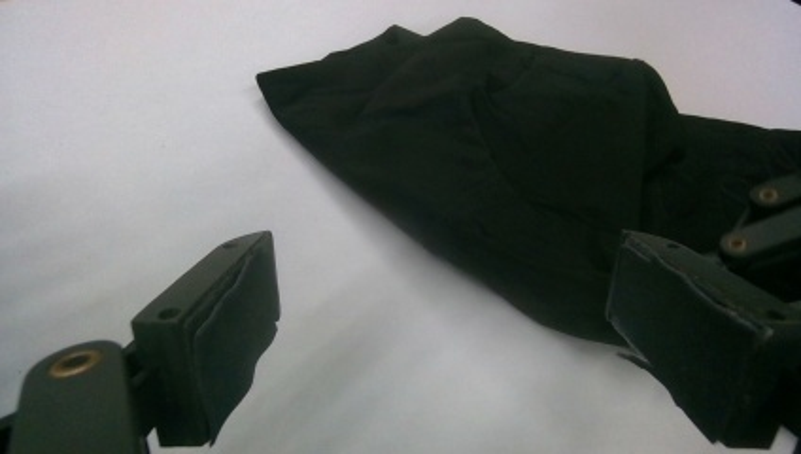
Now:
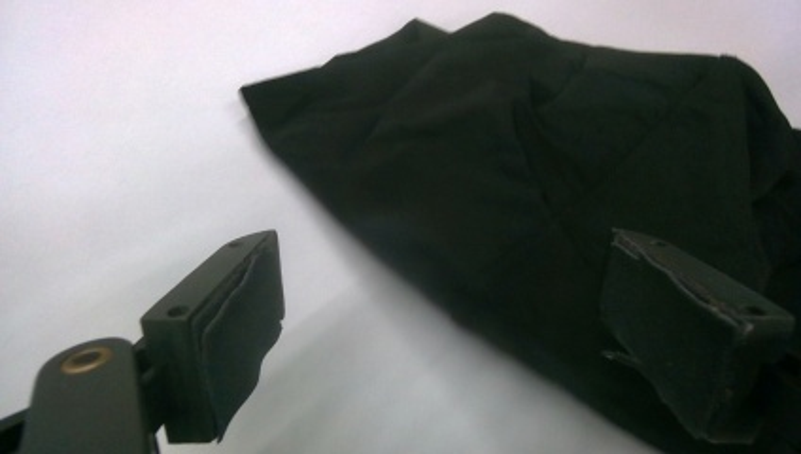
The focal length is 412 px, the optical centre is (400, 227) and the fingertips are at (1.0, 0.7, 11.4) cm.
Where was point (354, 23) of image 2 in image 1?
[344, 28]
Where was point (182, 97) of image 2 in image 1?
[204, 82]
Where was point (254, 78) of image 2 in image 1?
[265, 68]
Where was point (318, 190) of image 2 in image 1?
[319, 155]
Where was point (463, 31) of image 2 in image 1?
[435, 34]
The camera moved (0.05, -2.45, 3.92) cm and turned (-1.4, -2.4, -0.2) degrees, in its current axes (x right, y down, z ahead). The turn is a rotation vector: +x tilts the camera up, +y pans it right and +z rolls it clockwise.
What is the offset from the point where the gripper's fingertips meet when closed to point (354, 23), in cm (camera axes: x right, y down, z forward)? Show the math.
Match in image 1: (344, 28)
Lens distortion: small
With the camera's turn undone = (344, 28) rotated by (1.4, 2.4, 0.2) degrees = (362, 16)
Parallax in x = 362 - 354 = 8 px, too small to triangulate
Depth by eye ≈ 21.0 cm
Right of the camera = (x - centre x) * depth / focal length = (354 - 400) * 21.0 / 412 = -2.3 cm
Down from the camera = (y - centre y) * depth / focal length = (23 - 227) * 21.0 / 412 = -10.4 cm
Offset = (right, down, depth) - fingertips = (-2.3, -10.4, 21.0) - (1.0, 0.7, 11.4) = (-3.3, -11.1, 9.6) cm
Would closing now pinch that exact spot? no
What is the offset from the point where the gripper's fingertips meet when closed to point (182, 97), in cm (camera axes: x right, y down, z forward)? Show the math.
Match in image 1: (204, 82)
Lens distortion: small
With the camera's turn undone = (204, 82) rotated by (1.4, 2.4, 0.2) degrees = (224, 73)
Parallax in x = 224 - 182 = 42 px
Pixels from centre = 224 - 400 = -176 px
Depth = (focal length * move right - pixels from centre * move ahead) / parallax = (412 * 0.05 - (-176) * 3.92) / 42 = (20.6 - (-689.92)) / 42 = 710.52 / 42 = 16.9 cm
Right of the camera ≈ -9.1 cm
Down from the camera ≈ -5.4 cm
Offset = (right, down, depth) - fingertips = (-9.1, -5.4, 16.9) - (1.0, 0.7, 11.4) = (-10.1, -6.1, 5.5) cm
Would closing now pinch that exact spot? no
